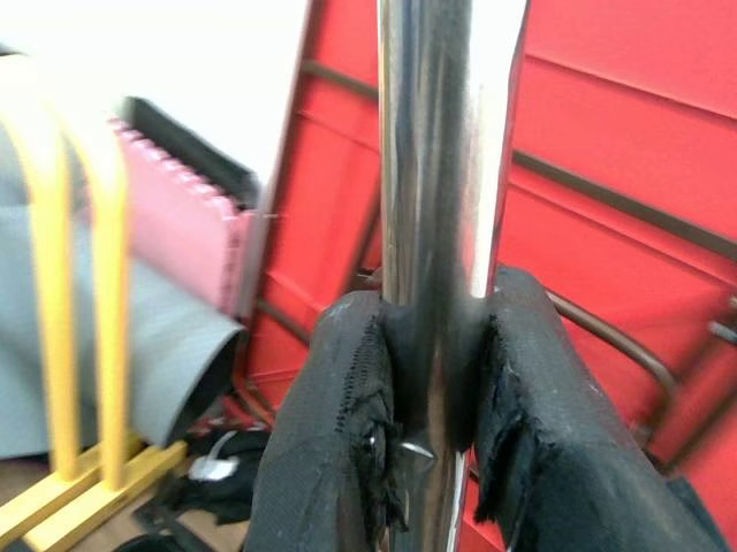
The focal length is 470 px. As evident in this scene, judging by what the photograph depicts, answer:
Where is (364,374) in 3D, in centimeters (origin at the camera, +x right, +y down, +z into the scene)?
(-0.1, 1.6, 7.2)

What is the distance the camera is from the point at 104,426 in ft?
2.421

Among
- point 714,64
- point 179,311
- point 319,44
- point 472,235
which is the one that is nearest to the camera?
point 472,235

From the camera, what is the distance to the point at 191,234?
89.5 cm

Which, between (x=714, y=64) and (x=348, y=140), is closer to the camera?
(x=714, y=64)

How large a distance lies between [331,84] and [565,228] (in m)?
0.392

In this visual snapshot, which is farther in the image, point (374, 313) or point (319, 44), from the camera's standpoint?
point (319, 44)

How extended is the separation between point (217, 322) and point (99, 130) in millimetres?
421

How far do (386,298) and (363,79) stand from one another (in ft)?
2.073

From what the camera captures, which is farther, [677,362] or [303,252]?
[303,252]

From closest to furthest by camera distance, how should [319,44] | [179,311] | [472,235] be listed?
[472,235] < [319,44] < [179,311]

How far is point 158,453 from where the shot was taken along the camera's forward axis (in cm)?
87.8

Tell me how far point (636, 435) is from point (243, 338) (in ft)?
2.114

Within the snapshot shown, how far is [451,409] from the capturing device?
0.266 ft

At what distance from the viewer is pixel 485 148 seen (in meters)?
0.066

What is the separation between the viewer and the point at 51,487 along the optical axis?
31.65 inches

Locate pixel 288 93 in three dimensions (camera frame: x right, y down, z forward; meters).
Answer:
(-0.128, -0.283, 0.740)

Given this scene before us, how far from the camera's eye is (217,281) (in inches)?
34.93

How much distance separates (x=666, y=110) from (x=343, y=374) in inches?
19.53

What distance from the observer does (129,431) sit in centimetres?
78.8

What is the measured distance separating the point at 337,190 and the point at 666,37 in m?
0.439

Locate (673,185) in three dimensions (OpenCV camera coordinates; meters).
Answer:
(0.294, -0.083, 0.448)

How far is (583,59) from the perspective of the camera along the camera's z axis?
0.470m
